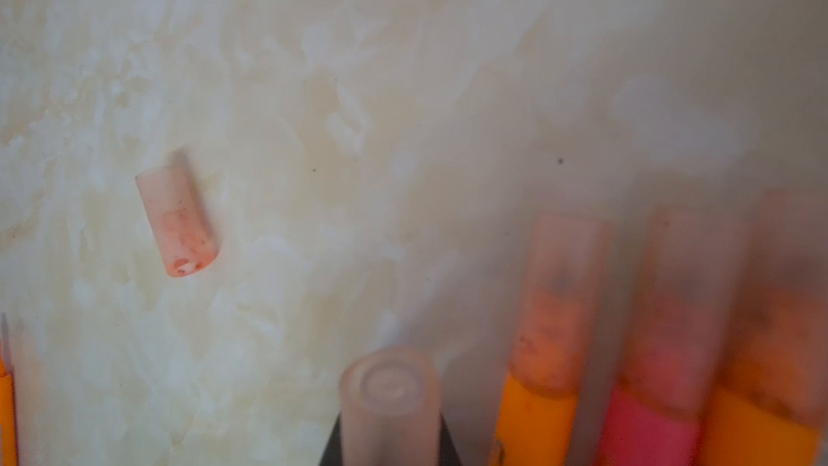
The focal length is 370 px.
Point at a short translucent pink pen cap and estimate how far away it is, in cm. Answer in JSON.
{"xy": [545, 329], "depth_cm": 8.1}
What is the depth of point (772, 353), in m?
0.064
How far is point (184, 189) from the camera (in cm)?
13.9
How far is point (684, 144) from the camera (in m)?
0.078
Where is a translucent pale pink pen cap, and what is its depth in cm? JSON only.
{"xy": [692, 319], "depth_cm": 7.0}
